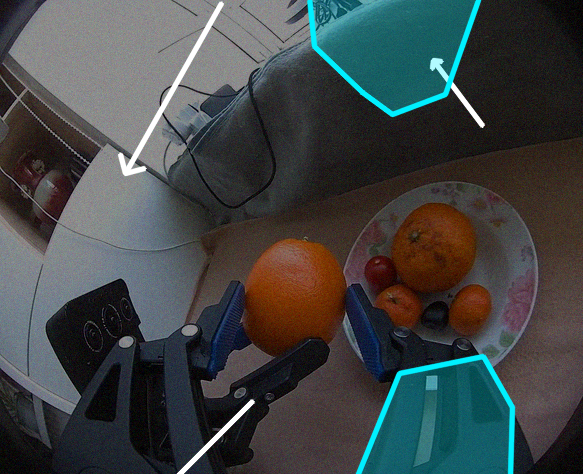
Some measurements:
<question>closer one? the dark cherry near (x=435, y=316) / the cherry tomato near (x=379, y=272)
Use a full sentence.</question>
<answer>For the dark cherry near (x=435, y=316) versus the cherry tomato near (x=379, y=272), closer to the camera is the dark cherry.</answer>
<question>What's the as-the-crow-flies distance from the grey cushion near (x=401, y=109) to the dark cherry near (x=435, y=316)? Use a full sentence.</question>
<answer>The grey cushion near (x=401, y=109) and the dark cherry near (x=435, y=316) are 0.172 m apart.</answer>
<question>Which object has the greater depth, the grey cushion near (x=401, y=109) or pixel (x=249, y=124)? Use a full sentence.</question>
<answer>Comparing pixel (x=249, y=124) and the grey cushion near (x=401, y=109), the more distant object is pixel (x=249, y=124).</answer>
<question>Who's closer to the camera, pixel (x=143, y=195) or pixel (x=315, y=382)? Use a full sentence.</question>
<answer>Looking at pixel (x=143, y=195) and pixel (x=315, y=382), what sits nearer the lens is pixel (x=315, y=382).</answer>
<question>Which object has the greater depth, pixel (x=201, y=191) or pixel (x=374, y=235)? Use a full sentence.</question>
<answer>Seen from the camera, of pixel (x=201, y=191) and pixel (x=374, y=235) the further one is pixel (x=201, y=191).</answer>
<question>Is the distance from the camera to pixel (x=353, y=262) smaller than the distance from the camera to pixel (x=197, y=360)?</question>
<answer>No.</answer>
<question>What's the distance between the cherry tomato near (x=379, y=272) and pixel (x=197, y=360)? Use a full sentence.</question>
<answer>A string stretched from the cherry tomato near (x=379, y=272) to pixel (x=197, y=360) would measure 0.156 m.</answer>
